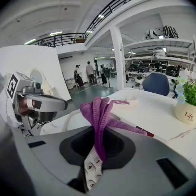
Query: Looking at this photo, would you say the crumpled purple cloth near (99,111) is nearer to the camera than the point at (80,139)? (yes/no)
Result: No.
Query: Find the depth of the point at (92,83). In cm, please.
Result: ~414.1 cm.
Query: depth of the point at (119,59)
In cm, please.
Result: ~158.7 cm.
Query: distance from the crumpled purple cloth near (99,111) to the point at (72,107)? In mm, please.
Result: ~2042 mm.
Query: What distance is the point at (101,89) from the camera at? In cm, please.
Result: ~308.1 cm.
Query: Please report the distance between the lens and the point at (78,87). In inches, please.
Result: ~170.9 in.
